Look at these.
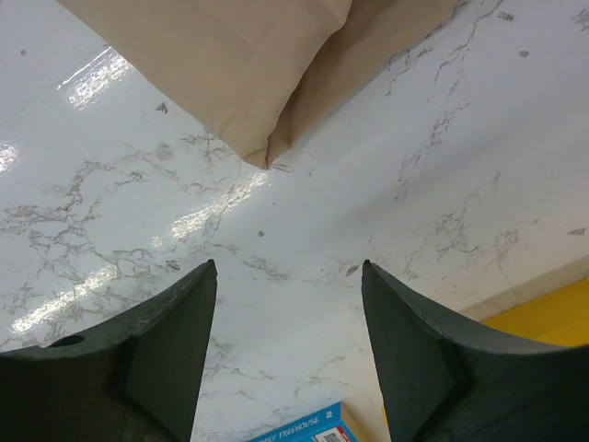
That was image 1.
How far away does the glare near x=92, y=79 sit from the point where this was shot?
25.6 cm from the camera.
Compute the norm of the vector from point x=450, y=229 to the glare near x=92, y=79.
Approximately 29.0 cm.
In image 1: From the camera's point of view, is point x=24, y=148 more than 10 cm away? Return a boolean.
True
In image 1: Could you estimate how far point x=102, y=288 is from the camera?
It's roughly 32.0 cm from the lens.
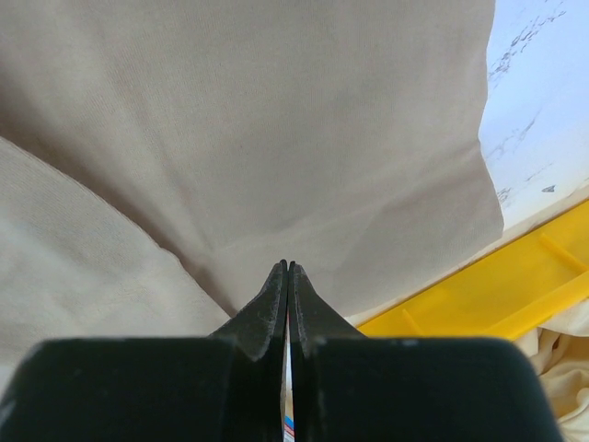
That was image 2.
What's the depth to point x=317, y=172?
About 16.2 cm from the camera.
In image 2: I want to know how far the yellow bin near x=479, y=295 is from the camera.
Close to 25.5 cm.
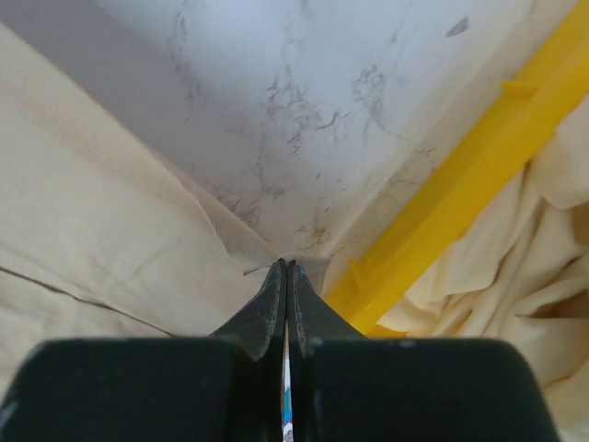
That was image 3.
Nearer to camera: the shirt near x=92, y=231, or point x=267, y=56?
Closer: point x=267, y=56
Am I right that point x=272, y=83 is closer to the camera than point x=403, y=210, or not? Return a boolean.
True
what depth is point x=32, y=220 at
Point x=32, y=220 sits about 21.2 cm away.
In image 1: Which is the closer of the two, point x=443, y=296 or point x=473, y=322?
That would be point x=473, y=322.
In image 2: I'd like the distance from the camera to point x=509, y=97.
It's 18.1 cm away.
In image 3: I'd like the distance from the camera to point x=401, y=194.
I'd estimate 21.5 cm.
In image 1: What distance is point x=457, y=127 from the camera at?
Somewhere near 25.3 cm.
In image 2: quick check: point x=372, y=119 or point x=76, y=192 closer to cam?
That would be point x=76, y=192.
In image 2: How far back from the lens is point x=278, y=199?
Roughly 16.3 cm from the viewpoint.
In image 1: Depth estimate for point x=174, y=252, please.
It's about 30.2 cm away.
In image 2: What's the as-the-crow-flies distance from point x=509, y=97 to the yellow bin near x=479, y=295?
Roughly 13.9 cm in a straight line.
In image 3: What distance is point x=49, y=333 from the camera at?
23.6 cm, roughly.
